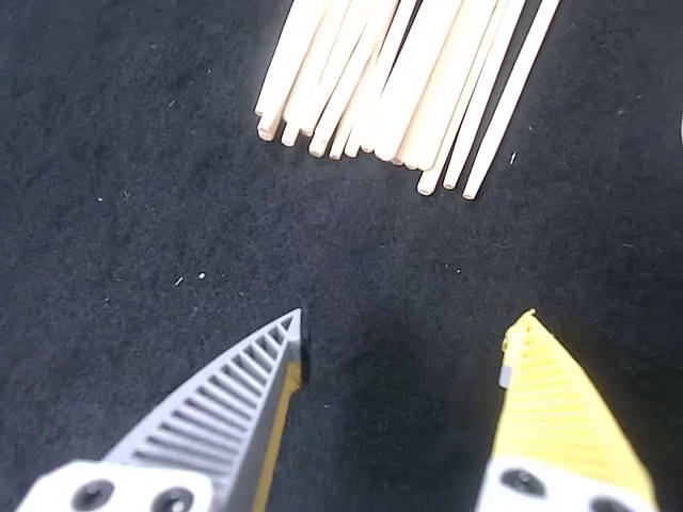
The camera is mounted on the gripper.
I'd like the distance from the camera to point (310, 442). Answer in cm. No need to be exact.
Looks like 14 cm.

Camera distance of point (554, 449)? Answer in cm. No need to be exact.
I'd say 9 cm.

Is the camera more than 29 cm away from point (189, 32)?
No

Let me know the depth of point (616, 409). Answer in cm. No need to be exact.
I'd estimate 14 cm.

